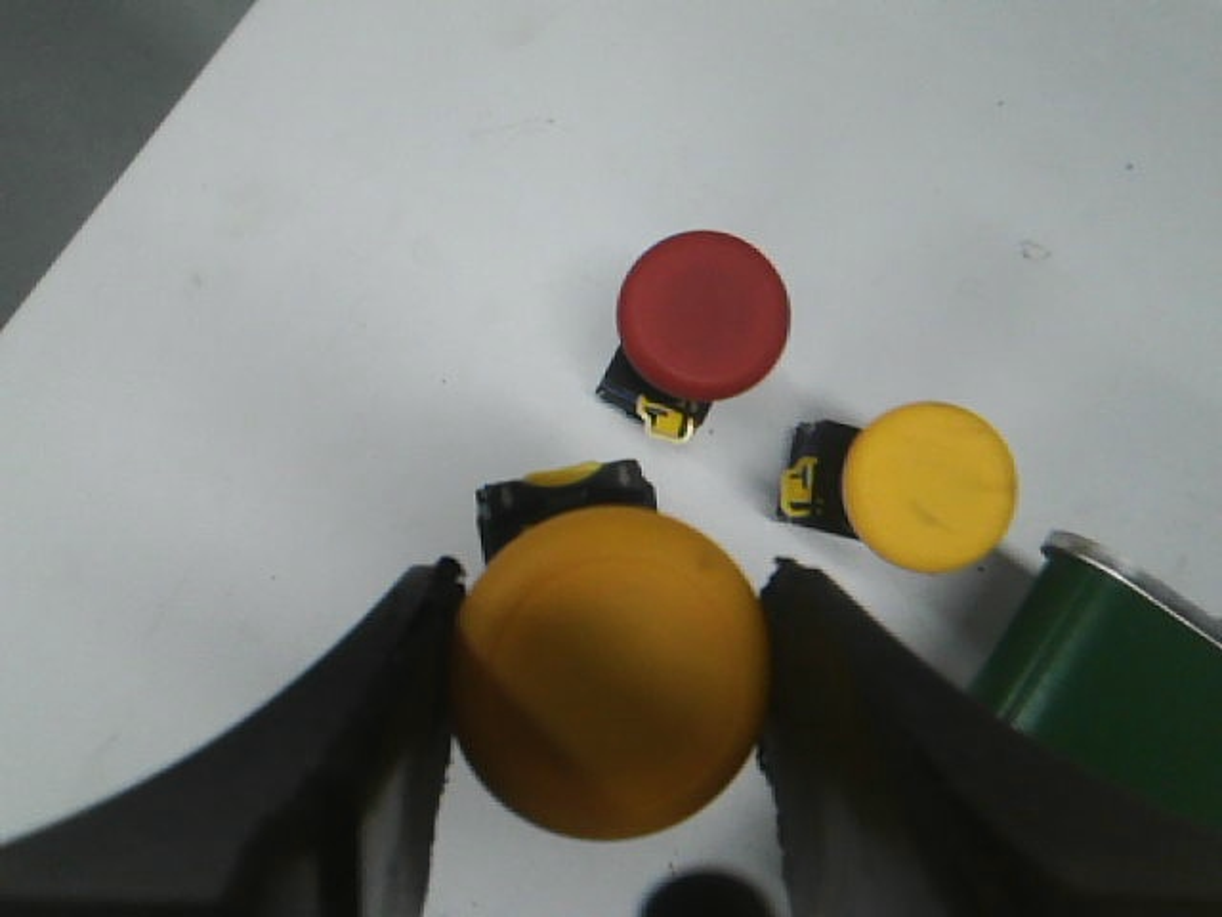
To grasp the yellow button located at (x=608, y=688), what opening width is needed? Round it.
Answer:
4 cm
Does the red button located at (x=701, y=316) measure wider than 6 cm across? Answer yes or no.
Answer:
No
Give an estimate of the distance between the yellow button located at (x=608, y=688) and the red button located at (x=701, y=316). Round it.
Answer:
11 cm
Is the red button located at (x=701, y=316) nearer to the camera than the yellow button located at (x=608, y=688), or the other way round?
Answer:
The yellow button
